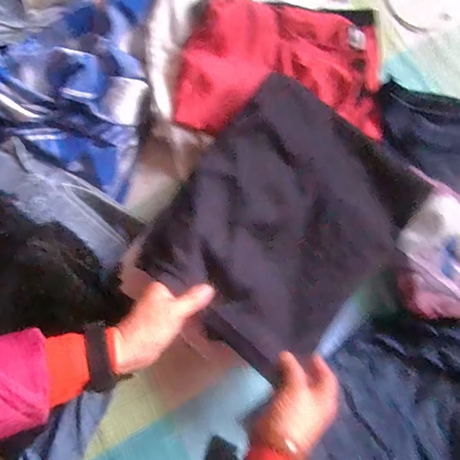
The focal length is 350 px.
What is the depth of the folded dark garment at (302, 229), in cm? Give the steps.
Endpoints: (363, 133), (208, 334)
Real size ≈ 33.0 cm
Apparent size = √((363 - 208)² + (334 - 133)²) = 254 px
Distance = focal length × real size / apparent size = 350 × 33.0 / 254 = 45.5 cm
